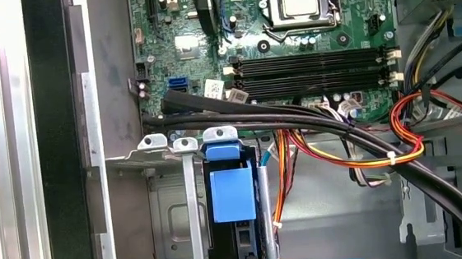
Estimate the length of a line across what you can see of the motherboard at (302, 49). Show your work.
True size ≈ 23.9 cm
Endpoints: (134, 49), (395, 49)
Apparent size = 395 − 134 = 261 px
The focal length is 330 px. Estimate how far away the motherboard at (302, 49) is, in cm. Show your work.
Depth = focal length × true size ÷ apparent size = 330 × 23.9 ÷ 261 = 30.2 cm
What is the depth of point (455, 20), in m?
0.31
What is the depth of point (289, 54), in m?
0.30
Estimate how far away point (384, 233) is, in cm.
32.3
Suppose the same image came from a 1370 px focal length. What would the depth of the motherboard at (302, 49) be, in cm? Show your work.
Depth = focal length × true size ÷ apparent size = 1370 × 23.9 ÷ 261 = 125.5 cm
